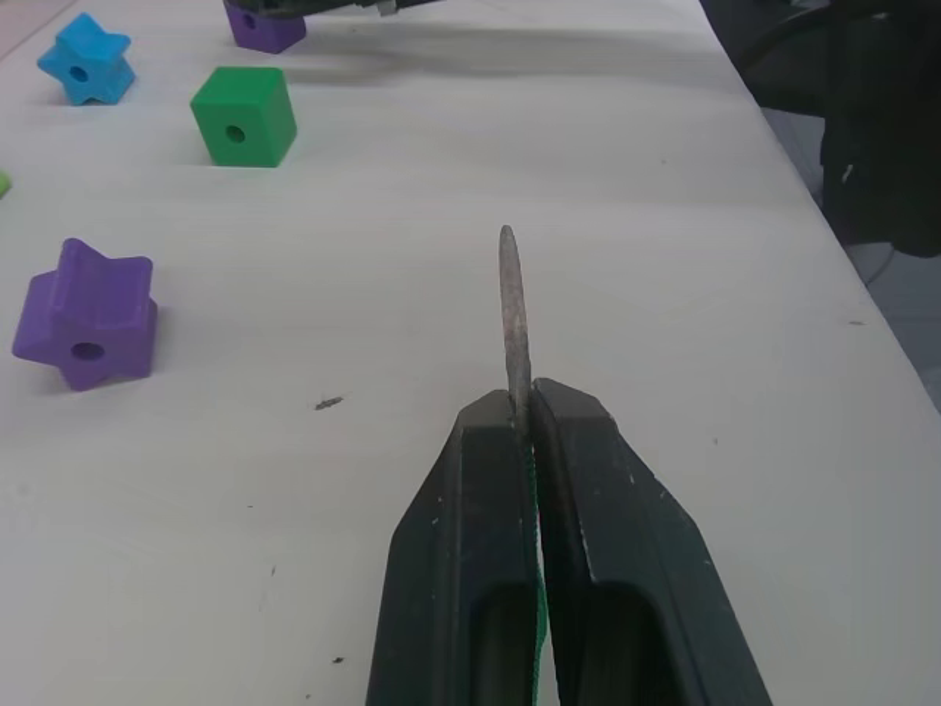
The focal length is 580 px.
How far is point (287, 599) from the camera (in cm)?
12.4
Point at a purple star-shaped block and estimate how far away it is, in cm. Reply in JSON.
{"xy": [87, 312], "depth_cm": 15.3}
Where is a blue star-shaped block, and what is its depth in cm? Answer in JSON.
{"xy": [87, 61], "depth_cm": 25.9}
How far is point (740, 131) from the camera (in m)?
0.25
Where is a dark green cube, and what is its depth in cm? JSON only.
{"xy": [243, 116], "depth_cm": 21.9}
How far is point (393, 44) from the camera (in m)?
0.31
